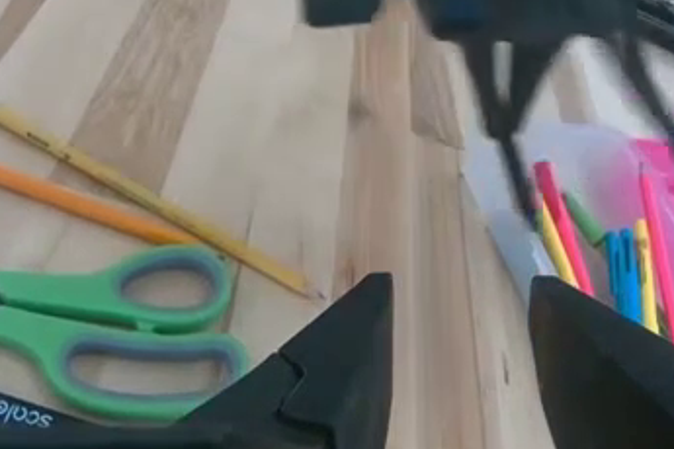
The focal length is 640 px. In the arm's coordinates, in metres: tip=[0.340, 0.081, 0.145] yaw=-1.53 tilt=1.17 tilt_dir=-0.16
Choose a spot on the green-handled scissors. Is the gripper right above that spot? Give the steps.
Green-handled scissors: pixel (40, 313)
Spot straight below the gripper: below the image
Gap right in the image ≈ -0.083 m
Gap up in the image ≈ 0.066 m
Image right, in the arm's axes = (cos(yaw), sin(yaw)) = (cos(-1.53), sin(-1.53)) = (0.041, -0.999)
Image up, in the arm's axes = (-sin(yaw), cos(yaw)) = (0.999, 0.041)
Move = gap right × image right + gap up × image up = -0.083 × (0.041, -0.999) + 0.066 × (0.999, 0.041) = (0.063, 0.086) m
Target = tip + move = (0.340, 0.081) + (0.063, 0.086) = (0.403, 0.167) m
Length of the move = √(0.063² + 0.086²) = 0.107 m
Lined up (within 0.02 m)? 0.107 ≥ 0.02, so no
